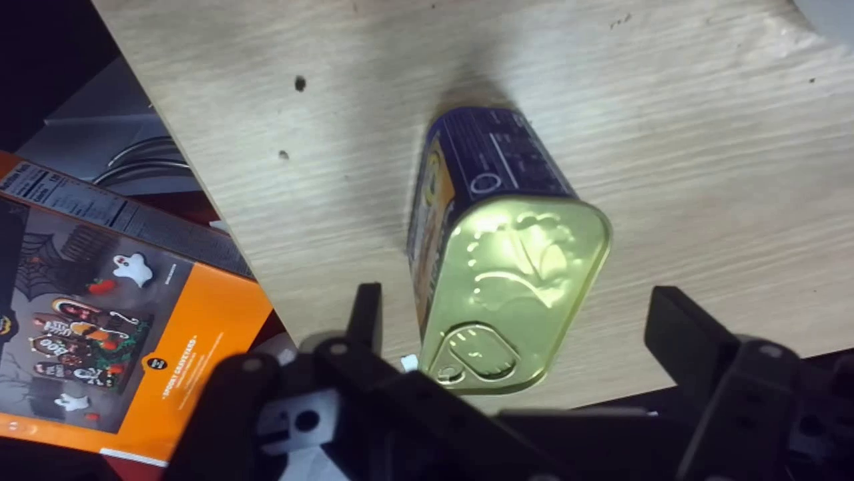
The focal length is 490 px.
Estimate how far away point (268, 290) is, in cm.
25.8
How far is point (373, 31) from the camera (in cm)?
18.3
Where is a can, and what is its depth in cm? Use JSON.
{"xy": [520, 267], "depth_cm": 16.1}
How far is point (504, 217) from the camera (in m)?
0.148
